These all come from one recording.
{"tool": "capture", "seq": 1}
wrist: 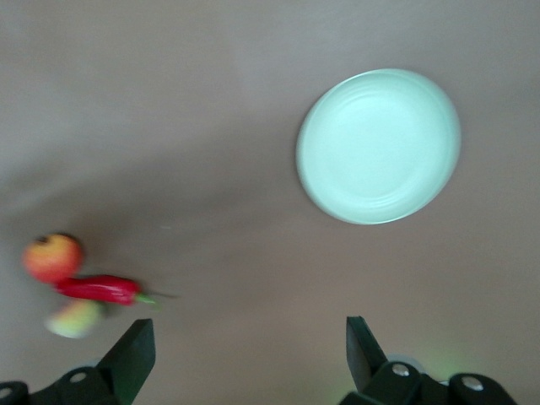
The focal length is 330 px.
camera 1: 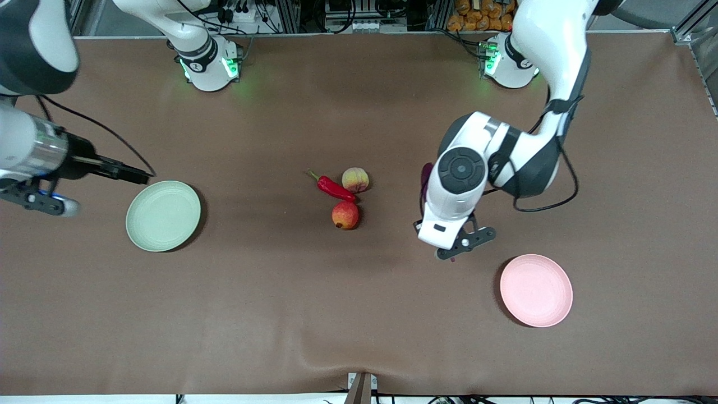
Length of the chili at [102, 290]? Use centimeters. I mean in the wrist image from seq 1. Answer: ~14.5 cm
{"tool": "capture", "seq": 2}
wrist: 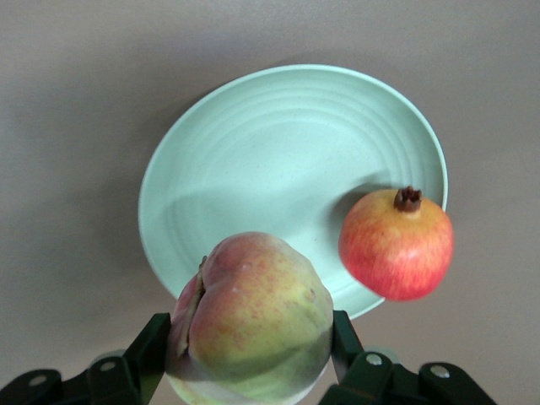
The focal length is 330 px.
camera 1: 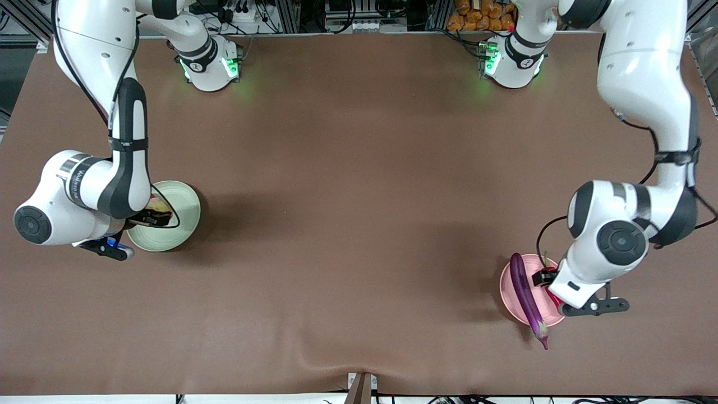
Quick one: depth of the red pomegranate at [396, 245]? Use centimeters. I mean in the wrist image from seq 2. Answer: ~20.2 cm
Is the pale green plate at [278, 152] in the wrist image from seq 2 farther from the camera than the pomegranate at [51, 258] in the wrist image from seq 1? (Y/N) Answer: N
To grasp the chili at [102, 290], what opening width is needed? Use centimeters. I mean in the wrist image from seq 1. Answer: ~4.4 cm
